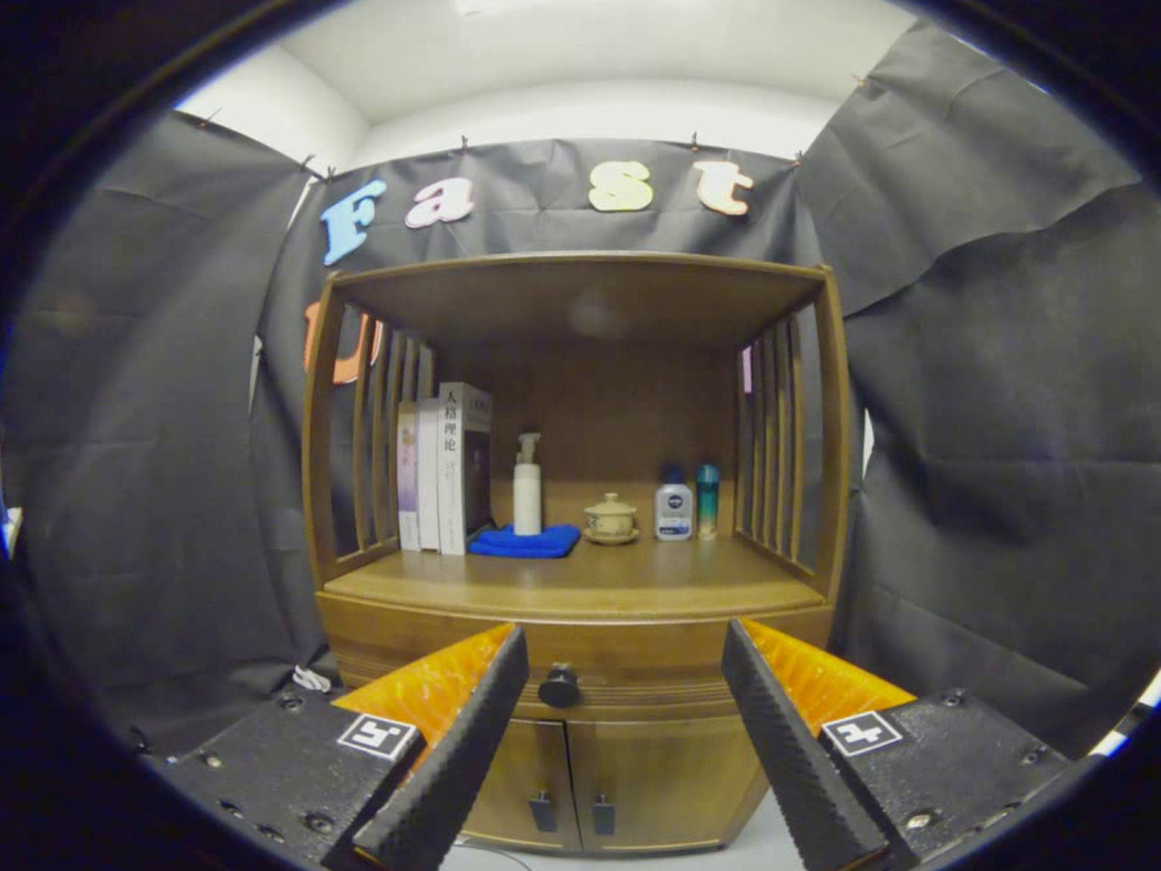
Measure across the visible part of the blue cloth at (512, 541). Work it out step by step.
Actual size ≈ 15.3 cm
Opposite edges: (472, 543), (577, 540)
Apparent size = √((577 - 472)² + (543 - 540)²) = 105 px
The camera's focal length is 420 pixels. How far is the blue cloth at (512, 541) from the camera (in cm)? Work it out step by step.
Depth = focal length · actual size / apparent size = 420 · 15.3 / 105 = 61.2 cm
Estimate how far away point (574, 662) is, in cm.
35.7
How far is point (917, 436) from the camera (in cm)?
76.2
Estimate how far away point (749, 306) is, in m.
0.486
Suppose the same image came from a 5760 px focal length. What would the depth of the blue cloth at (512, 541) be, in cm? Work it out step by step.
Depth = focal length · actual size / apparent size = 5760 · 15.3 / 105 = 839.3 cm
